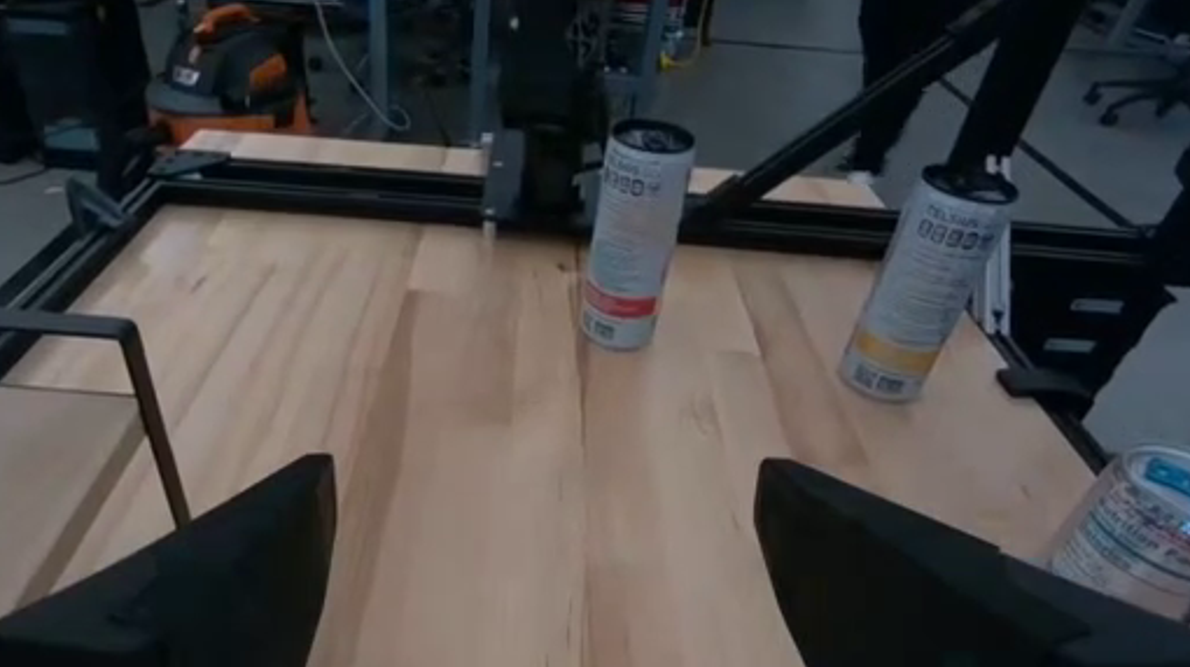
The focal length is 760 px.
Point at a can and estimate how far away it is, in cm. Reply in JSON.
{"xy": [649, 148], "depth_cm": 47.8}
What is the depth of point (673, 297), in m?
0.631
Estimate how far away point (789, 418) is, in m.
0.516
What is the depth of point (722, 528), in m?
0.435
